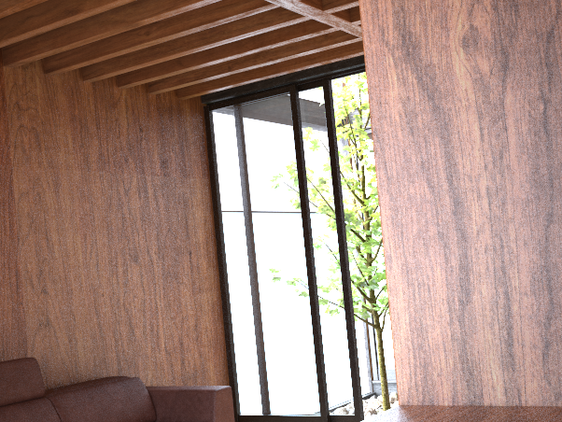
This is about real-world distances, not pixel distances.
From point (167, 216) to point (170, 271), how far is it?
1.18 feet

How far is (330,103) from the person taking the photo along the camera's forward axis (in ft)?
17.5

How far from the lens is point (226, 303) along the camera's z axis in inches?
226

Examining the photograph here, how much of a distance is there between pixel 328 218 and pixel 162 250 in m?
1.08

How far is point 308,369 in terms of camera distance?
5382 mm

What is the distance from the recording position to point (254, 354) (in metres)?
5.62

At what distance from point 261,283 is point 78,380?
4.81 ft

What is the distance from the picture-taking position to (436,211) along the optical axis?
805 mm

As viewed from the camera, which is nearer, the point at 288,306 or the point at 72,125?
the point at 72,125

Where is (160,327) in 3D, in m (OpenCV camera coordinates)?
(-0.76, 0.73, 5.22)

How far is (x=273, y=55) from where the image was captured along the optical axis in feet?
16.0

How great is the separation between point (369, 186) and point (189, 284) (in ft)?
5.31

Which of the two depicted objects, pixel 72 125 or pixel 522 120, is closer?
pixel 522 120

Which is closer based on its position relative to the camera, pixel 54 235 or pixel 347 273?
pixel 54 235

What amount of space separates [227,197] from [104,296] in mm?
1267

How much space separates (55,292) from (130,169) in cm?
98

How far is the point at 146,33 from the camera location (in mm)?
4293

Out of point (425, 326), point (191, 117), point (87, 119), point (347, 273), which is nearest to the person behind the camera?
point (425, 326)

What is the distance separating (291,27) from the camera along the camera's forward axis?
4.47m

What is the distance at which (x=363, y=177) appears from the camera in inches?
250

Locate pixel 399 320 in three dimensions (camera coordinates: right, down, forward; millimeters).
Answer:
(119, 110, 826)

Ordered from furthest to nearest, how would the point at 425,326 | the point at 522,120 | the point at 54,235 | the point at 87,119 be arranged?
the point at 87,119 → the point at 54,235 → the point at 425,326 → the point at 522,120

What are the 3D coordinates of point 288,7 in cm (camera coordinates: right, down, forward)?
(4, -95, 392)
